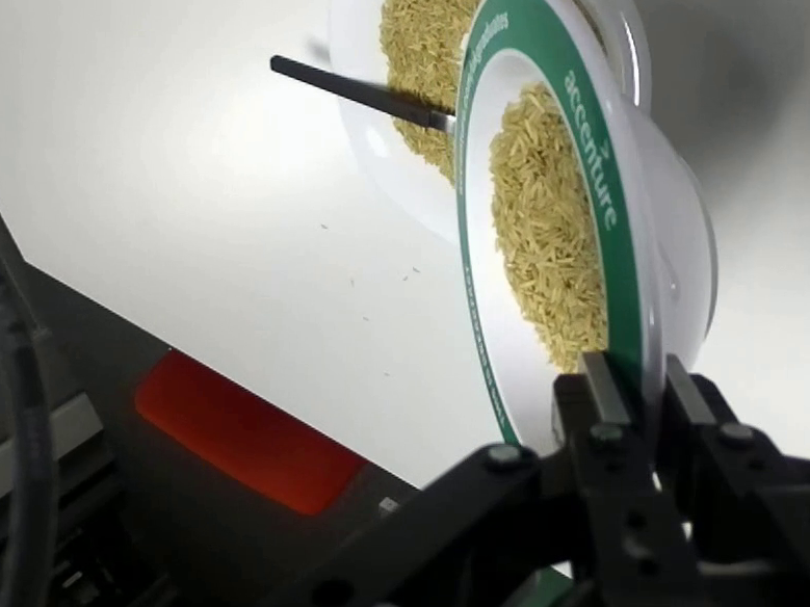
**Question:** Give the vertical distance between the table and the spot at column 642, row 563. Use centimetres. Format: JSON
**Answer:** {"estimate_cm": 30.1}

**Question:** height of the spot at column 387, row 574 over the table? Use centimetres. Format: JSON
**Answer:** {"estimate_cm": 31.8}

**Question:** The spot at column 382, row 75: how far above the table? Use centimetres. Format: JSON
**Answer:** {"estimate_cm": 1.8}

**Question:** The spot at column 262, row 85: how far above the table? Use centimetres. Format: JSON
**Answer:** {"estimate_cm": 0.0}

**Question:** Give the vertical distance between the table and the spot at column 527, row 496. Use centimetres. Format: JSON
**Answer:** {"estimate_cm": 28.9}

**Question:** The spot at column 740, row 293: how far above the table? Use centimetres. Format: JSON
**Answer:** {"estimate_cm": 0.0}

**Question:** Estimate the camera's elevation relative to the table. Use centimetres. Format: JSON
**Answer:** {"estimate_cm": 35.1}

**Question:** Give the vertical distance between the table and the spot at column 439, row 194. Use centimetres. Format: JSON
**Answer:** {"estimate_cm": 2.3}

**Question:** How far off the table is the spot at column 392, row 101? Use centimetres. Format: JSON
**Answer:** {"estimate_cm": 3.3}

